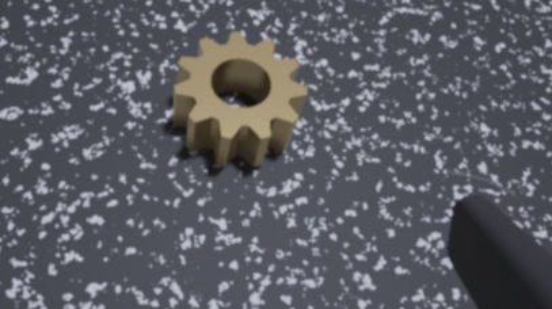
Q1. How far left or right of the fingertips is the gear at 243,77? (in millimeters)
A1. It comes to 18 millimeters right.

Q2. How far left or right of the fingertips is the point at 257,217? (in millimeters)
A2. It comes to 19 millimeters right.

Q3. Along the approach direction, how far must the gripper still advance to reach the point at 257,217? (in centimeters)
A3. About 3.2 centimeters along the axis.

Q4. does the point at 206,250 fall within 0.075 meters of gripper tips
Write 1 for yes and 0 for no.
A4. 1

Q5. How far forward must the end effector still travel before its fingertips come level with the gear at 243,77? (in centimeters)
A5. About 5.6 centimeters.

